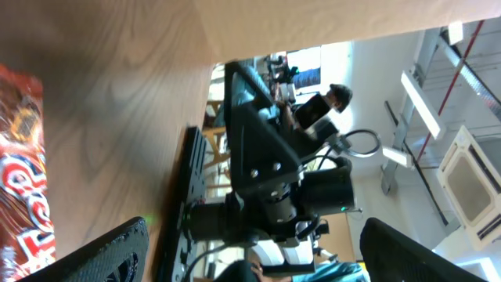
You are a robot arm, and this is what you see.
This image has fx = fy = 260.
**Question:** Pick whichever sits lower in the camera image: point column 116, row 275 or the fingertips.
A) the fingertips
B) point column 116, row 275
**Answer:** B) point column 116, row 275

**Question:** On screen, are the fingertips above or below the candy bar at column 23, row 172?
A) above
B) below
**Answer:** B) below

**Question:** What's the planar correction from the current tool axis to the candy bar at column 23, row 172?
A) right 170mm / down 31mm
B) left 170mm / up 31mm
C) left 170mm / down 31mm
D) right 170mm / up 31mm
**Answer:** C) left 170mm / down 31mm

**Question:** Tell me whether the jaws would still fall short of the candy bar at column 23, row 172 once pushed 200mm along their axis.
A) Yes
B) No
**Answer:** B) No

